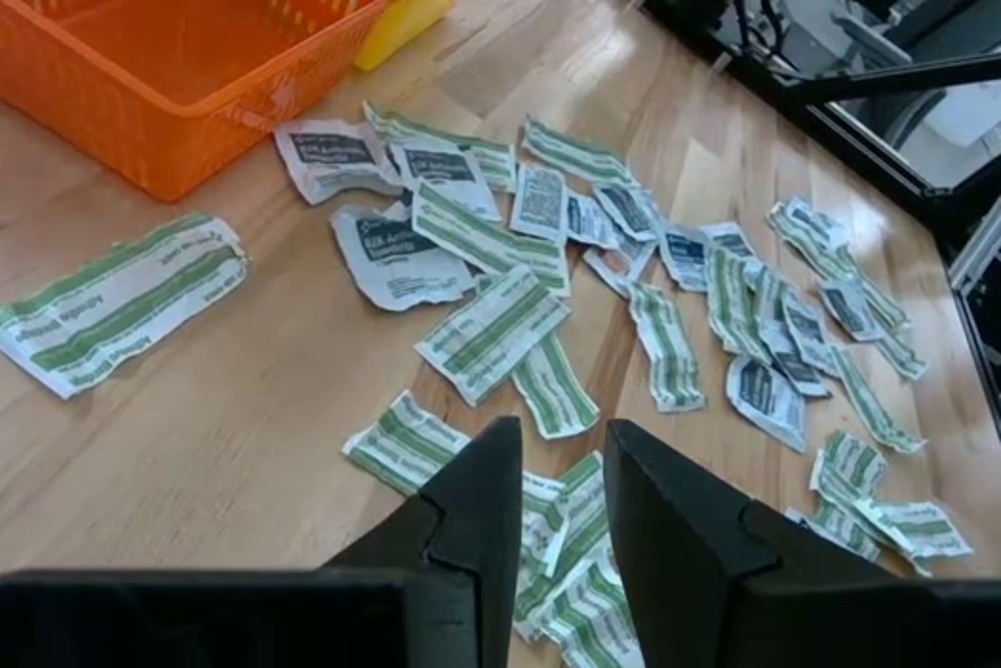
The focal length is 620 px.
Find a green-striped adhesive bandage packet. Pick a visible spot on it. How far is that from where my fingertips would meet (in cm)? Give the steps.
Where the fingertips would meet: pixel (563, 455), depth ≈ 11.0 cm
Green-striped adhesive bandage packet: pixel (69, 332), depth ≈ 19.2 cm
Ahead = object depth - fingertip depth = 19.2 - 11.0 = 8.2 cm
Right of the fingertips ≈ -14.8 cm
Down from the fingertips ≈ -2.4 cm
Straight-line distance = √(ahead² + right² + down²) = √(8.2² + (-14.8)² + (-2.4)²) = 17.1 cm
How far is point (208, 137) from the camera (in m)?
0.213
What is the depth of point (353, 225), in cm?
27.2
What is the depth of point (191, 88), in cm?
27.2
